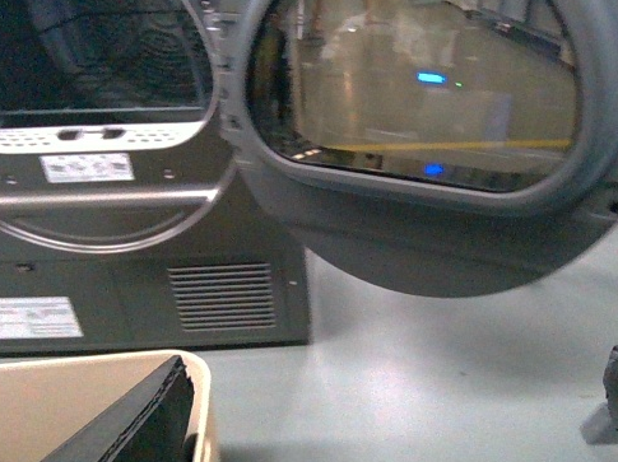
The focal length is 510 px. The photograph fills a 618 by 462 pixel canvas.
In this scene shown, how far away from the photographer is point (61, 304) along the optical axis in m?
0.850

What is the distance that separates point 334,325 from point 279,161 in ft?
1.493

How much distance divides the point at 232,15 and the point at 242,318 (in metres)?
0.490

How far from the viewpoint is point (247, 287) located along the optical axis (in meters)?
0.829

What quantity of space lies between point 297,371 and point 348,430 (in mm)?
150

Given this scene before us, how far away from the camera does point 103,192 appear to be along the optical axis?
0.776m

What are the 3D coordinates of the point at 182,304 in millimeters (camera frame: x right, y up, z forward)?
(-206, -122, 844)

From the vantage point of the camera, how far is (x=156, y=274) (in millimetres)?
820

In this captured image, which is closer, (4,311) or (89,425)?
(89,425)

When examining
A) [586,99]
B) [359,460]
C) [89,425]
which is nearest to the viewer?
[89,425]

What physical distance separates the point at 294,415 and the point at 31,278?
18.52 inches

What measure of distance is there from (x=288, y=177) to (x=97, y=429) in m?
0.527

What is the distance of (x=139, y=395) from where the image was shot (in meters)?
0.086

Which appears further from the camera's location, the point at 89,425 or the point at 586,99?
the point at 586,99

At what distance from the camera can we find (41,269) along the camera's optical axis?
820 millimetres

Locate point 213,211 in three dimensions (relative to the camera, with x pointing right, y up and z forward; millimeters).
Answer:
(-140, 28, 764)

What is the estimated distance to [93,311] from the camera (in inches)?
33.65

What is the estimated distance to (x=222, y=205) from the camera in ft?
2.488

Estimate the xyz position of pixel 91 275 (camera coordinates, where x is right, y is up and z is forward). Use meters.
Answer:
(-0.344, -0.072, 0.825)

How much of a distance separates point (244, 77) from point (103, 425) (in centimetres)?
51.0

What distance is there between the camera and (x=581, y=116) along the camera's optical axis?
1.432 ft

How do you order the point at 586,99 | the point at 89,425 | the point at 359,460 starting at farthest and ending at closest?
the point at 359,460
the point at 586,99
the point at 89,425
